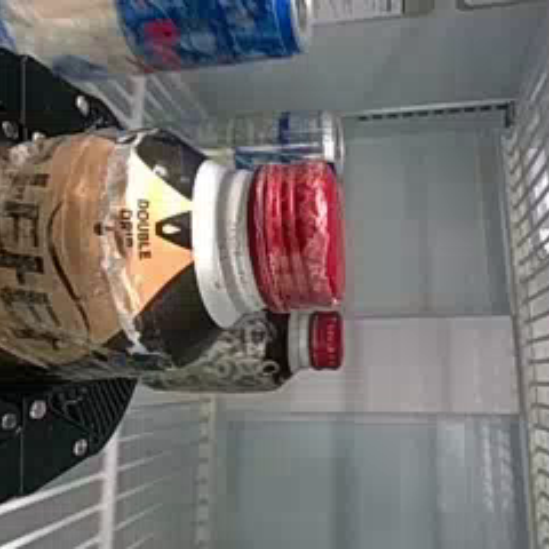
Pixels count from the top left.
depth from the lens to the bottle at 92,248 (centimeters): 11
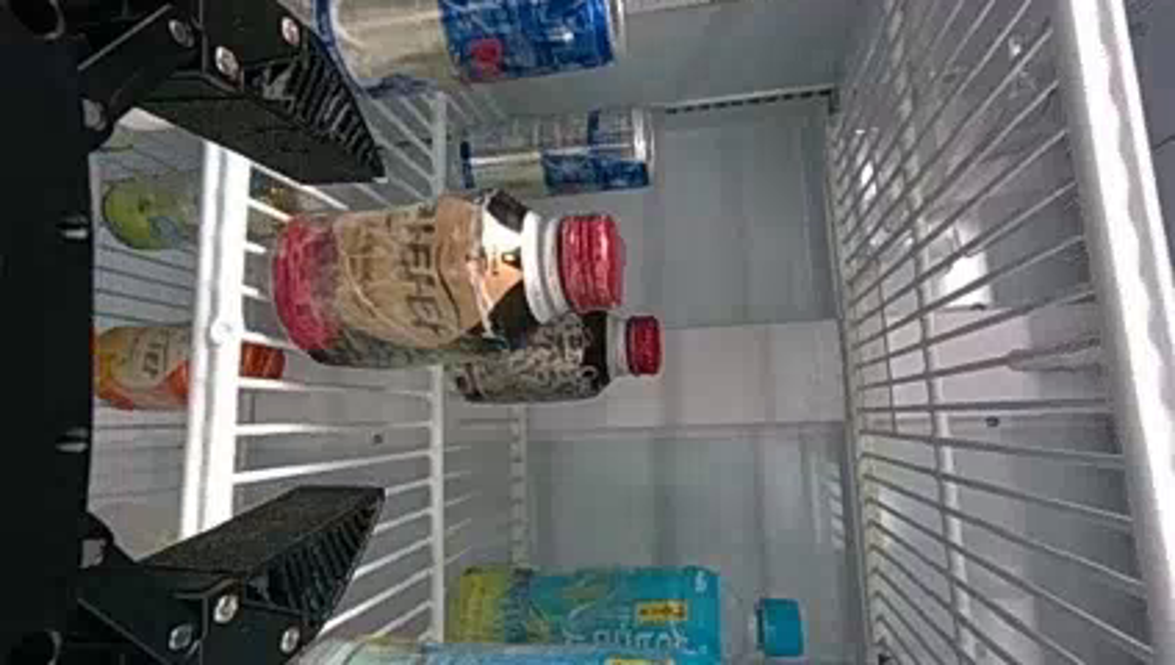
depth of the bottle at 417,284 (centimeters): 21
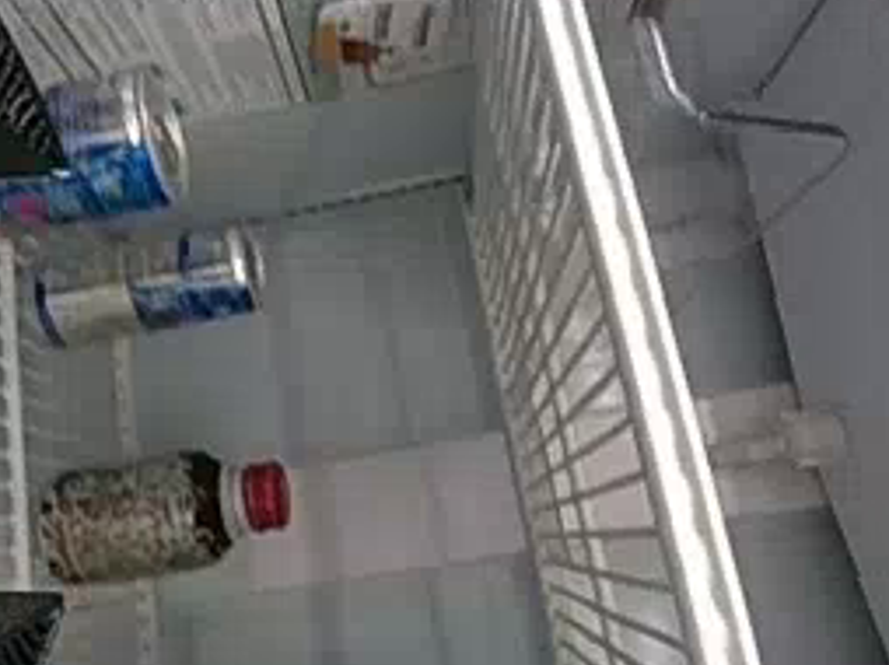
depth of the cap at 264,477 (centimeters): 40
